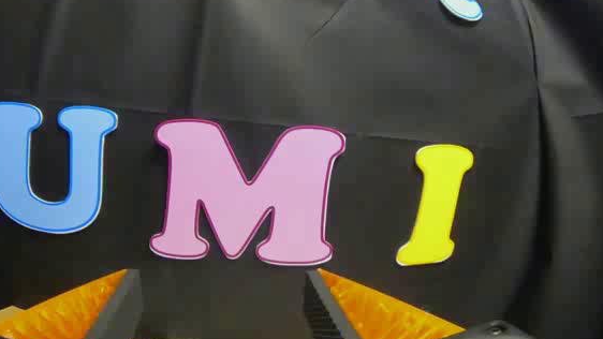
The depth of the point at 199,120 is 24.0 in.
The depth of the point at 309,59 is 26.3 in.
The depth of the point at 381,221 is 27.9 in.
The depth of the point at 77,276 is 23.9 in.
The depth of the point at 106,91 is 22.9 in.
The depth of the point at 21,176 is 21.3 in.
